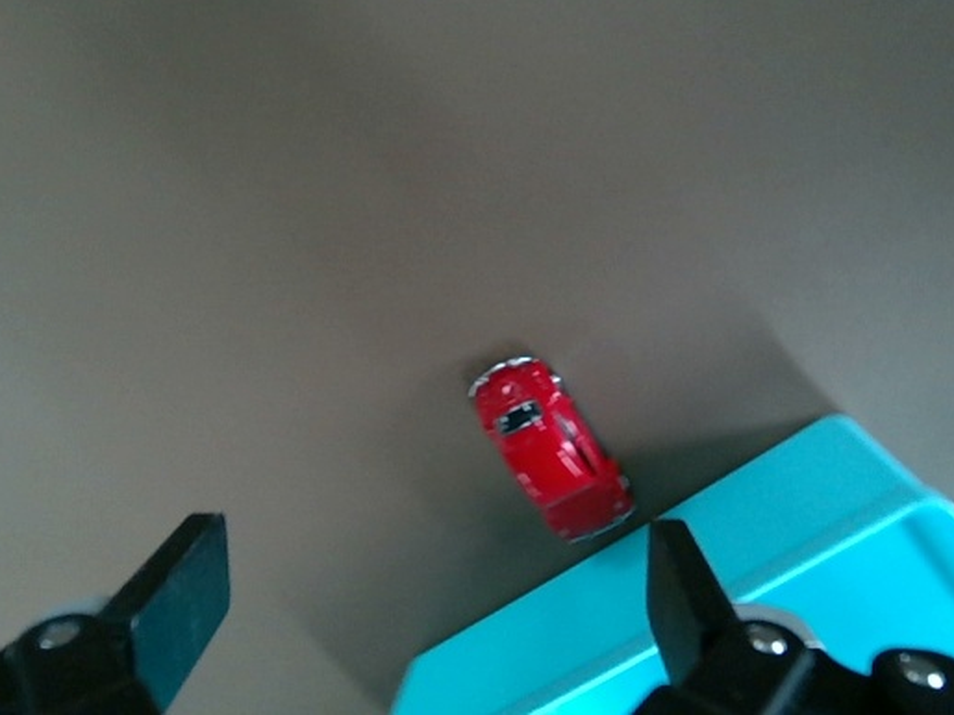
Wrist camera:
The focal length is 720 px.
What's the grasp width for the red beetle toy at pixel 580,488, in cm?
4.7 cm
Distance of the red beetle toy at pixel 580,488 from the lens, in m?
0.371 m
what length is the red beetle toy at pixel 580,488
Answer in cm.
10.7 cm
